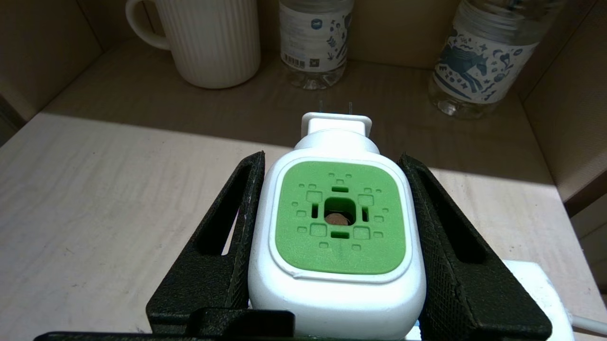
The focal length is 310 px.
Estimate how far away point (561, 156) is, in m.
0.253
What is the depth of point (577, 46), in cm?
25.6
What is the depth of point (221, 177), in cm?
25.4
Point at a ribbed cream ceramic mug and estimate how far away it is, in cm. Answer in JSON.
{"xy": [211, 27], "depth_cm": 27.9}
